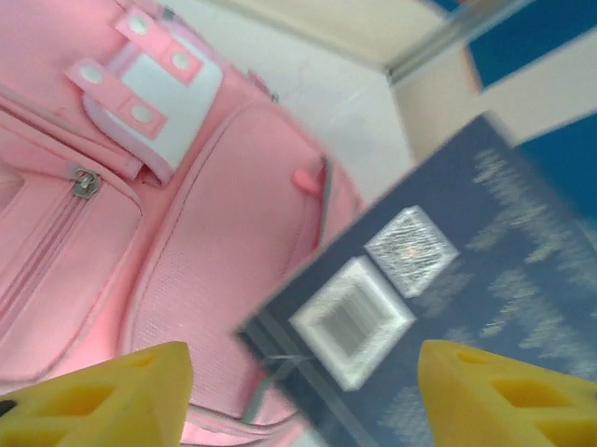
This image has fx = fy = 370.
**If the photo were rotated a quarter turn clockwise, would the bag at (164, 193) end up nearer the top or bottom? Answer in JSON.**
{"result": "top"}

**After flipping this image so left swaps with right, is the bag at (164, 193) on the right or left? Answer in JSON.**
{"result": "right"}

